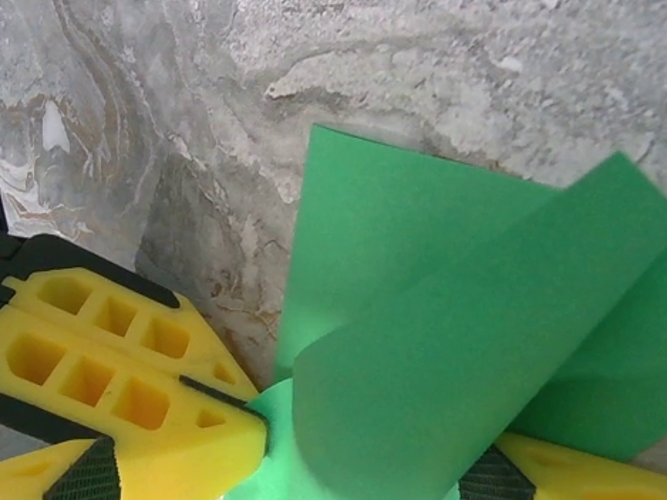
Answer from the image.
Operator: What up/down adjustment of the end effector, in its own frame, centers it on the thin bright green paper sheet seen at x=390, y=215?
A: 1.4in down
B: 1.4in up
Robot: B
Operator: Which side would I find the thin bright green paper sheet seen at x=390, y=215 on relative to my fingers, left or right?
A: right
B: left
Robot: A
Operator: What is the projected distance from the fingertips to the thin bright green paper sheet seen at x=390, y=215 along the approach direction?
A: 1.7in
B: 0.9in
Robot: B
